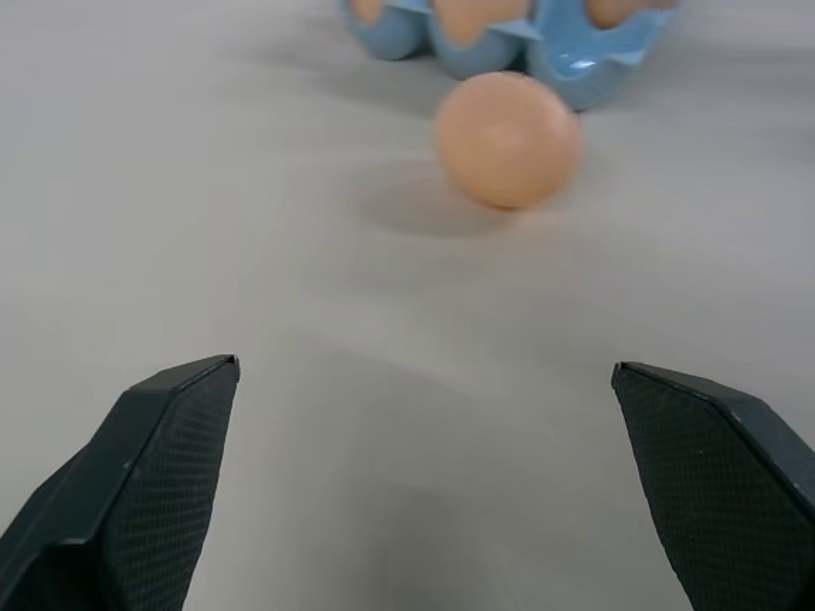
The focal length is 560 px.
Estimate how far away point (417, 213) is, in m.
0.201
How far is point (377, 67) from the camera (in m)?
0.272
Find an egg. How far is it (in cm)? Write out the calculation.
Location: (506, 139)
Opposite edges: (450, 92), (560, 188)
Apparent span = sqrt((560 - 450)^2 + (188 - 92)^2) = 146 px
True span ≈ 4.7 cm
Depth = focal length * true span / apparent span = 560 * 4.7 / 146 = 18.0 cm
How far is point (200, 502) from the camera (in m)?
0.082
